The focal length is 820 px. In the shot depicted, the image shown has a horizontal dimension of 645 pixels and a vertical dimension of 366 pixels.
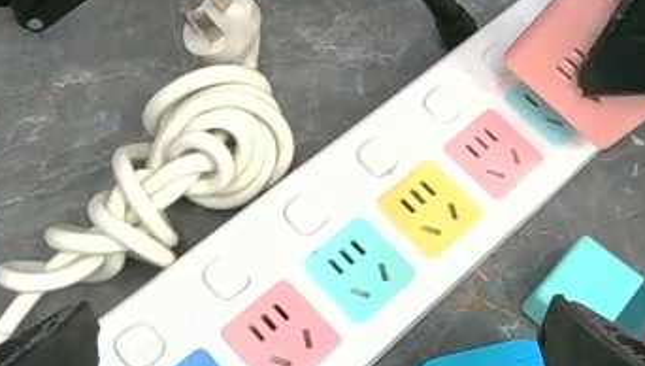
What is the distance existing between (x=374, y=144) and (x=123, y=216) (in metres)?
0.108

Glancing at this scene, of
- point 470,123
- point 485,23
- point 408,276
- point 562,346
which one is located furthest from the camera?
point 485,23

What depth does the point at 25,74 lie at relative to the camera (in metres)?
0.375

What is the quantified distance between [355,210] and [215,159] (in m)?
0.061

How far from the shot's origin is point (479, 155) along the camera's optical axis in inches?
13.93

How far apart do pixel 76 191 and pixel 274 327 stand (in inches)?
4.36

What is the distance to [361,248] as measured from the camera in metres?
0.326

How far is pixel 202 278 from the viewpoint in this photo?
311 mm

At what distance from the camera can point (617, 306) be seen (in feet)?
1.091

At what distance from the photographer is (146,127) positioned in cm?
34.5

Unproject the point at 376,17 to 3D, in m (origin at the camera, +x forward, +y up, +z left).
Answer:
(0.419, 0.083, -0.027)

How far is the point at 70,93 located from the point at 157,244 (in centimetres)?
10.4

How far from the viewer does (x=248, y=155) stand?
33.0 cm

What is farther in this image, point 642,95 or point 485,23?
point 485,23

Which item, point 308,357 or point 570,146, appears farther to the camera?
point 570,146

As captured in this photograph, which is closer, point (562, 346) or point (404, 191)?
point (562, 346)

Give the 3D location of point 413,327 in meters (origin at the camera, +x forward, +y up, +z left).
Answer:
(0.345, -0.061, -0.039)

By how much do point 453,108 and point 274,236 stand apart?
0.336 ft

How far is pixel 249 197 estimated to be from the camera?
343 millimetres

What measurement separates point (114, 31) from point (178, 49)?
0.032m

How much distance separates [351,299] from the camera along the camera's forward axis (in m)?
0.315

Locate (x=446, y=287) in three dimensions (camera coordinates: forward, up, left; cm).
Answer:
(32.4, -4.2, -4.9)

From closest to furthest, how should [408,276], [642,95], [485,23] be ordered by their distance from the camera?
1. [642,95]
2. [408,276]
3. [485,23]
